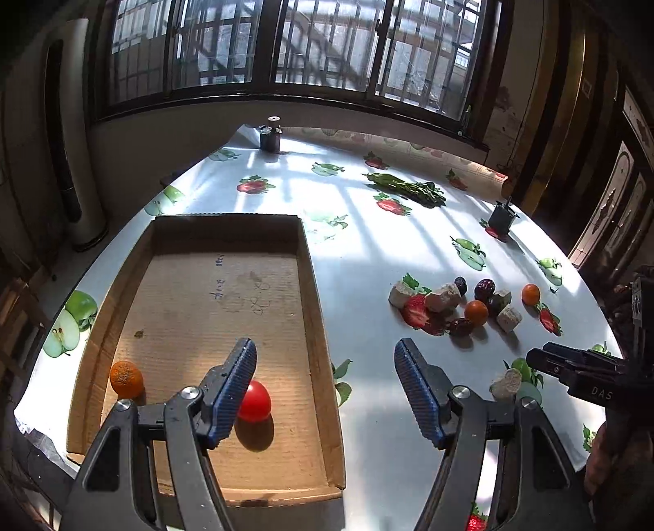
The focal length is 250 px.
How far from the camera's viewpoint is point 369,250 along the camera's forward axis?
1.118ft

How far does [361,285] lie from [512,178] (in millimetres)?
1603

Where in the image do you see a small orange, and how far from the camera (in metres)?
(126, 379), 0.137 metres

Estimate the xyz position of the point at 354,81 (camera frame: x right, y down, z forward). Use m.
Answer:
(0.158, -1.082, 1.094)

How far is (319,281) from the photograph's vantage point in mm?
286

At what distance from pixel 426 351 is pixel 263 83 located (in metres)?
1.512

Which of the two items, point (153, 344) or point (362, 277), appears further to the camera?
point (362, 277)

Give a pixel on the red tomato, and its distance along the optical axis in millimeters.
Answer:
(256,401), 146 millimeters

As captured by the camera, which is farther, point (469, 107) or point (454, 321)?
point (469, 107)

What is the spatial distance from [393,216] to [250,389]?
14.61 inches

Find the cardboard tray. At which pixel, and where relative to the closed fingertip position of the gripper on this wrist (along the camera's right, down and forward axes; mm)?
(317,311), offset (-7, -4, 82)

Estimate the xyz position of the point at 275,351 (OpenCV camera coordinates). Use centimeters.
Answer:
(-4.4, 6.7, 21.1)

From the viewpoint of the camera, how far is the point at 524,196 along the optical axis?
43.98 inches

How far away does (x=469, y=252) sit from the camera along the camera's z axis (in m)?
0.391

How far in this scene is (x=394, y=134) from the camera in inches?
45.73

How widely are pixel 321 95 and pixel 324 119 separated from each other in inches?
7.59

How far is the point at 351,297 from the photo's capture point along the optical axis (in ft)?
0.904

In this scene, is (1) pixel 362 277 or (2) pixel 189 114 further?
(2) pixel 189 114

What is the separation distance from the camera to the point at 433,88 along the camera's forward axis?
105.4 cm

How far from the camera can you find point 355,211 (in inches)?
16.46
